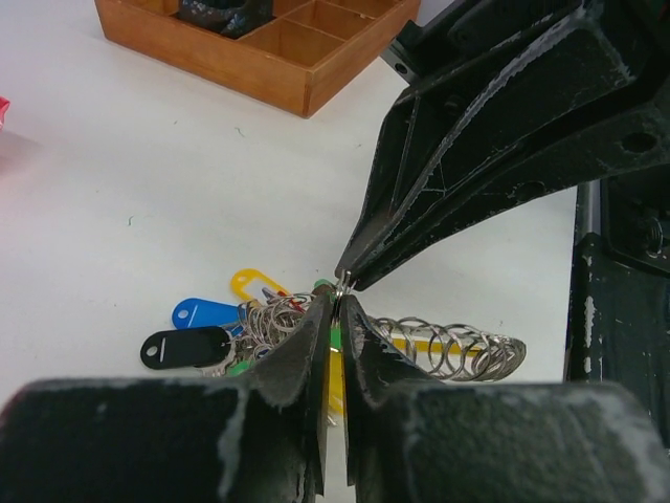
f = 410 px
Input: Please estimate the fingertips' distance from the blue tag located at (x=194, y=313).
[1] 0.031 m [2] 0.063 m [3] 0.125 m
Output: [3] 0.125 m
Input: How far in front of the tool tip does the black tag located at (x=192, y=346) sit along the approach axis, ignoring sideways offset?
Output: 0.023 m
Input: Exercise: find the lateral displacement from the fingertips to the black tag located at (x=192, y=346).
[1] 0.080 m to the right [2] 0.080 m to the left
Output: [2] 0.080 m to the left
